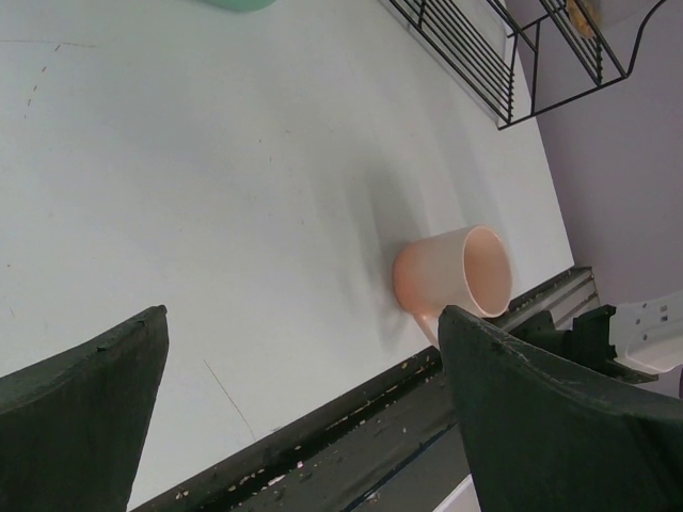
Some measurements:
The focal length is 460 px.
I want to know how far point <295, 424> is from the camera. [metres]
0.37 m
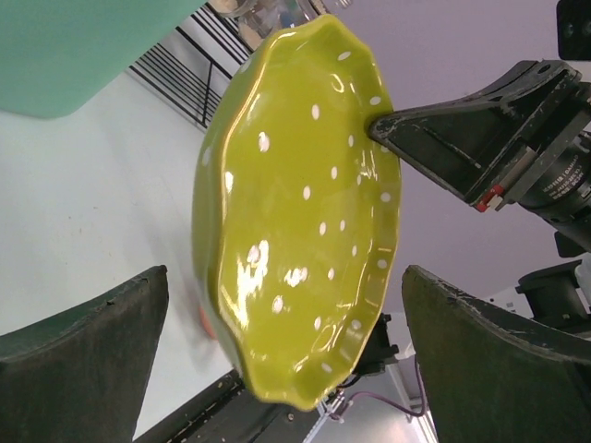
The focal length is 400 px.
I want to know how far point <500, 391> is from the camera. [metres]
0.08 m
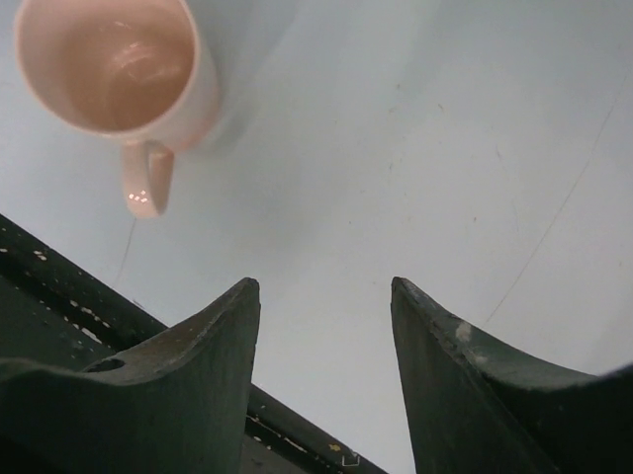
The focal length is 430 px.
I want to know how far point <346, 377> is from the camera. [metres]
0.31 m
